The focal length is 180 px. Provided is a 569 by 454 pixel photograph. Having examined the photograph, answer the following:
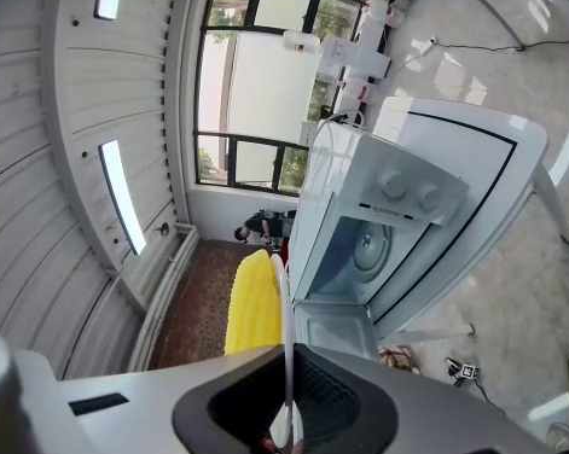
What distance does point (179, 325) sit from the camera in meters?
2.321

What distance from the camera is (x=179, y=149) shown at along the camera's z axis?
2.802 meters

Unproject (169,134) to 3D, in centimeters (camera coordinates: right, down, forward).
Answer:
(-181.9, -152.7, 259.8)

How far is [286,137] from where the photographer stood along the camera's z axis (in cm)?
307.8

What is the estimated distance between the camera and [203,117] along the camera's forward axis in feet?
9.368

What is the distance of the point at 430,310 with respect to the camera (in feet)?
3.058

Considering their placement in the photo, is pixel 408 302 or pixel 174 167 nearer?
pixel 408 302

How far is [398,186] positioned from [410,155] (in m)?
0.049

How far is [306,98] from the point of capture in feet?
8.896

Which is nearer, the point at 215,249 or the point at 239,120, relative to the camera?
the point at 239,120

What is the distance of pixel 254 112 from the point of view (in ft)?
9.329

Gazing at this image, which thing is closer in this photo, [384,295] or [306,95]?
[384,295]

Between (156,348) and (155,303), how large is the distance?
0.680 m

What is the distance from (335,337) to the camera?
416mm

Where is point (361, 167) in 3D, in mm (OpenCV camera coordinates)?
(109, -88, 248)

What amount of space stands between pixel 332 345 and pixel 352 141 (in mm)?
457

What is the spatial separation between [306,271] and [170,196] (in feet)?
11.665

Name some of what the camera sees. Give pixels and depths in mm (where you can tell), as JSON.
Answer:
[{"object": "corn", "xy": [251, 308]}, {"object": "turntable", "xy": [370, 246], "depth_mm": 505}, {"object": "plate", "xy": [284, 313]}]
